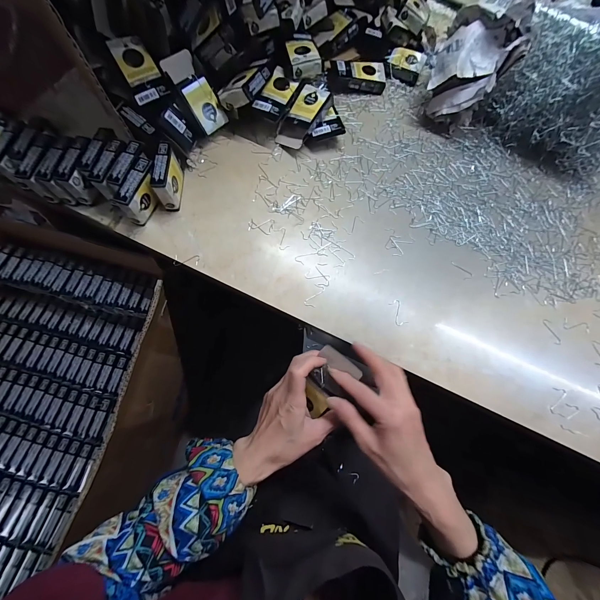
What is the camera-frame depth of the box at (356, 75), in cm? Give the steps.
Edge pixels: (326, 76), (386, 79)
True span across the line of sight ≈ 10.7 cm
Span in the image = √((386 - 326)² + (79 - 76)²) = 60 px
Focal length ≈ 270 px
Distance from the camera = focal length × true span / span in the image = 270 × 10.7 / 60 = 48.1 cm
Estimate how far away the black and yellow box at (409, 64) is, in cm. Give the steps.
Edge pixels: (388, 56), (421, 72)
True span across the line of sight ≈ 6.7 cm
Span in the image = √((421 - 388)² + (72 - 56)²) = 37 px
Distance from the camera = focal length × true span / span in the image = 270 × 6.7 / 37 = 48.9 cm
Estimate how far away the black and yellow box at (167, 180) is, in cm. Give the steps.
Edge pixels: (171, 146), (163, 207)
True span across the line of sight ≈ 8.8 cm
Span in the image = √((171 - 163)² + (207 - 146)²) = 62 px
Distance from the camera = focal length × true span / span in the image = 270 × 8.8 / 62 = 38.3 cm
